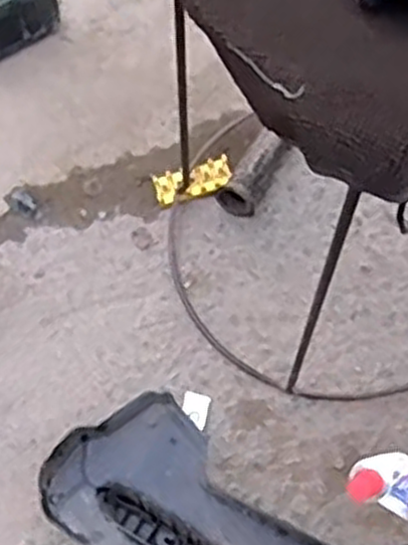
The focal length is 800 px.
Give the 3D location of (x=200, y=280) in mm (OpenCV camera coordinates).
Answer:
(-4, 8, 832)

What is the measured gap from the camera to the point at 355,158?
39.8 cm

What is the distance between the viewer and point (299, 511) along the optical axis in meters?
0.74

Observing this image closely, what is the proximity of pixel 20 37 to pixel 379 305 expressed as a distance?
0.51 m

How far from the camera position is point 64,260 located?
2.791 ft

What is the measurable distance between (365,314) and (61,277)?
314mm

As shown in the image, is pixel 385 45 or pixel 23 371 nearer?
pixel 385 45

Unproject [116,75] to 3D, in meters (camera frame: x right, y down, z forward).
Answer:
(-0.103, -0.229, 0.937)

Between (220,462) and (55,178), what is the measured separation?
363mm

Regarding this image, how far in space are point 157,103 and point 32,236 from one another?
0.693 ft

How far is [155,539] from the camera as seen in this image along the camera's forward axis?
719 mm

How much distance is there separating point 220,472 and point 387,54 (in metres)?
0.47

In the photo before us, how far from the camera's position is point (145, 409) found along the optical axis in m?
0.69

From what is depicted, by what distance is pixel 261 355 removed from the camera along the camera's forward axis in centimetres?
80.0

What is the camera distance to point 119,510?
0.74 metres

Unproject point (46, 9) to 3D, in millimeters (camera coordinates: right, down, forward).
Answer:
(-181, -301, 919)

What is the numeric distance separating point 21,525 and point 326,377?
0.32m

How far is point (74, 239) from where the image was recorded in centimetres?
86.3

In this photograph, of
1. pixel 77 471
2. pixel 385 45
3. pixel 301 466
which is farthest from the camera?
pixel 301 466

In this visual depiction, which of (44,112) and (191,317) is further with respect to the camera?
(44,112)

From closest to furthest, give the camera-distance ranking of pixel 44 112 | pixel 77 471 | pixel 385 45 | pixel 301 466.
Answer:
pixel 385 45
pixel 77 471
pixel 301 466
pixel 44 112

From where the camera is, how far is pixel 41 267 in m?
0.85

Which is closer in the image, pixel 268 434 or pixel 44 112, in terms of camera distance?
pixel 268 434
